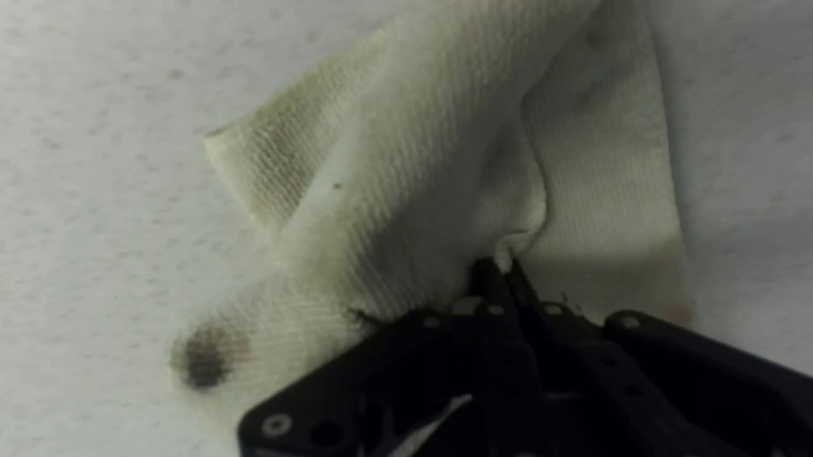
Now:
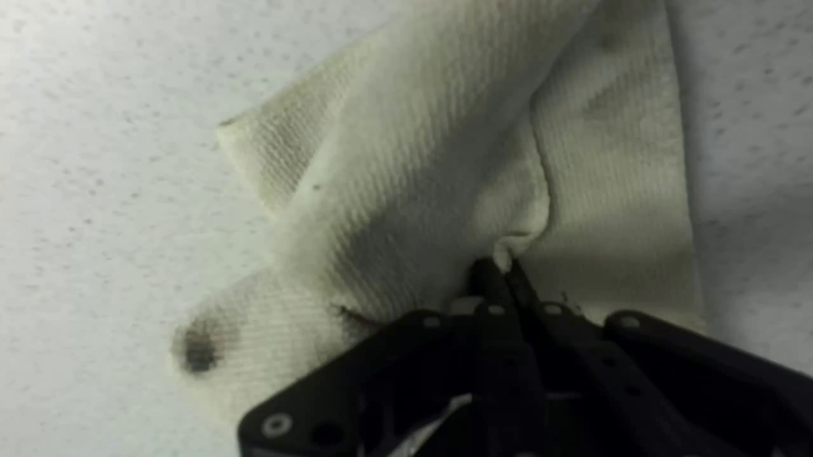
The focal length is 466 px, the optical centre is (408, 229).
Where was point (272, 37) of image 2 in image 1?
out of view
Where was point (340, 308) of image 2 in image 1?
moved
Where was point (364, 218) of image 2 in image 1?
moved
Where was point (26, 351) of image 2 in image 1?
out of view
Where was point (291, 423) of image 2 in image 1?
on the gripper
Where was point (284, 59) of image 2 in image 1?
out of view
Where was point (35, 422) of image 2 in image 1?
out of view
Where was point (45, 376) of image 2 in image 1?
out of view
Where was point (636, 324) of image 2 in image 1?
on the gripper
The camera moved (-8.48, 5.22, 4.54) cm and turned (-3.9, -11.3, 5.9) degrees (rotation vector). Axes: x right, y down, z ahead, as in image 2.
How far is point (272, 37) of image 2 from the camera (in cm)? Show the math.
Same point in image 1: out of view, so can't triangulate
Depth ≈ 14.3 cm
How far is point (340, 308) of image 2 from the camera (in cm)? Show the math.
Same point in image 1: it moved, so can't triangulate
Depth ≈ 14.2 cm
